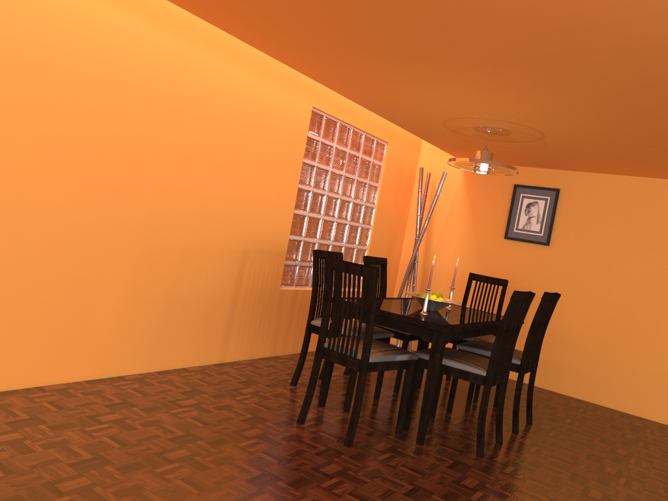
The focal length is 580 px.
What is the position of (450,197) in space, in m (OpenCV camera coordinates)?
(1.02, -0.47, 5.07)

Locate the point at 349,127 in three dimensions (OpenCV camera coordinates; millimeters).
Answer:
(119, -912, 4290)

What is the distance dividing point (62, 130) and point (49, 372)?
1.09m

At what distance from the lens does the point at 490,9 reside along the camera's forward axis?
186cm

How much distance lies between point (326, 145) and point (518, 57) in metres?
2.01

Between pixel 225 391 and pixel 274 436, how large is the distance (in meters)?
0.60

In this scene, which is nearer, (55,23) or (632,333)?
(55,23)

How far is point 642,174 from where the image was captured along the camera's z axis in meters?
4.14

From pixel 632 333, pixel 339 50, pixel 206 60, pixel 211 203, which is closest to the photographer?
pixel 339 50

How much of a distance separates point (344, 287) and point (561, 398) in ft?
8.27

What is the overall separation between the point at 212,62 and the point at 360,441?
2084mm

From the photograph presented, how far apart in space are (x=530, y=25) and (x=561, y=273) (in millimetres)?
2970

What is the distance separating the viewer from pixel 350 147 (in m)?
4.34

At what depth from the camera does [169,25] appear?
2.84 meters

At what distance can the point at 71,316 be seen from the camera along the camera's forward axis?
267 cm

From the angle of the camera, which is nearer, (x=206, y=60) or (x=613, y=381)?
(x=206, y=60)

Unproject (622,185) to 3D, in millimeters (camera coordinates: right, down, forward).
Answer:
(2155, -485, 4320)

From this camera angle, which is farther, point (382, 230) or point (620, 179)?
point (382, 230)

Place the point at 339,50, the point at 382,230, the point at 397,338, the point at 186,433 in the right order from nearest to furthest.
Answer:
the point at 186,433 < the point at 339,50 < the point at 397,338 < the point at 382,230

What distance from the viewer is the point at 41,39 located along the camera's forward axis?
2353mm

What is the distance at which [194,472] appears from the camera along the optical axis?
6.68 feet

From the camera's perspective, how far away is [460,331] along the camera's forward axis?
9.10 feet

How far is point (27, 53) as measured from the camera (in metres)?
2.32
